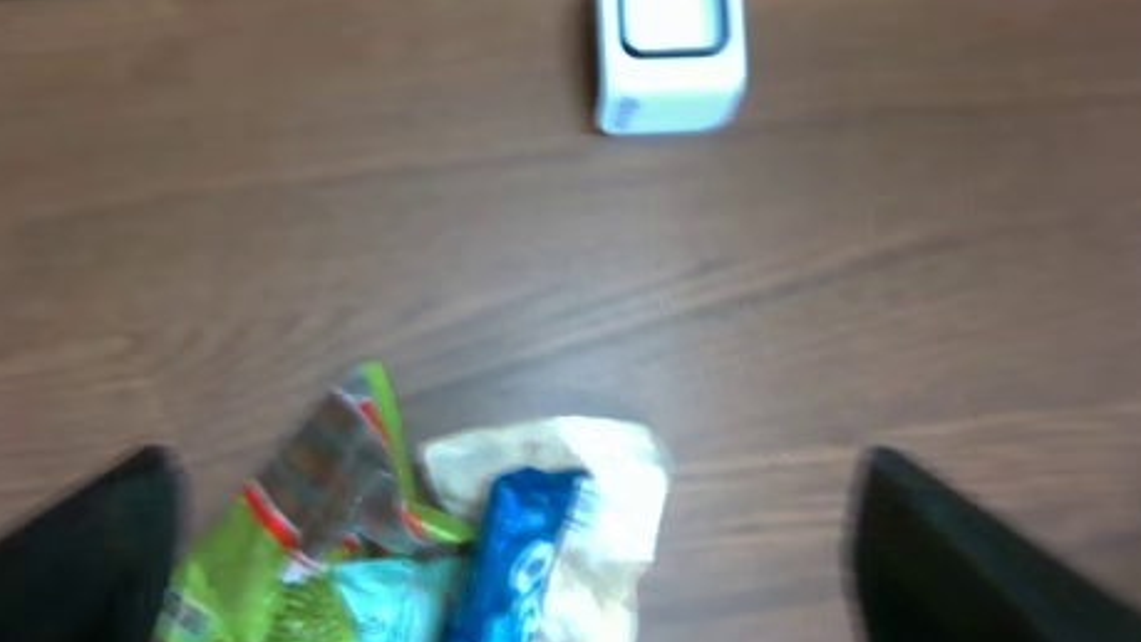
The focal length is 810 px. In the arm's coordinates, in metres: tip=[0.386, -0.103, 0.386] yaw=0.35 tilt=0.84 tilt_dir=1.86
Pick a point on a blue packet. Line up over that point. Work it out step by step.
Blue packet: pixel (514, 568)
Going straight down, the gripper lands at: (454, 523)
Offset right in the picture ≈ 0.027 m
Offset up in the picture ≈ -0.019 m
Picture right, in the arm's axes = (cos(yaw), sin(yaw)) = (cos(0.35), sin(0.35)) = (0.939, 0.343)
Picture up, in the arm's axes = (-sin(yaw), cos(yaw)) = (-0.343, 0.939)
Move = offset right * picture right + offset up * picture up = 0.027 * (0.939, 0.343) + (-0.019) * (-0.343, 0.939) = (0.032, -0.009) m
Goal = tip + move = (0.386, -0.103) + (0.032, -0.009) = (0.418, -0.112) m
Distance to move = sqrt(0.032^2 + (-0.009)^2) = 0.033 m
Lined up before moving (within 0.02 m)? 0.033 >= 0.02, so no
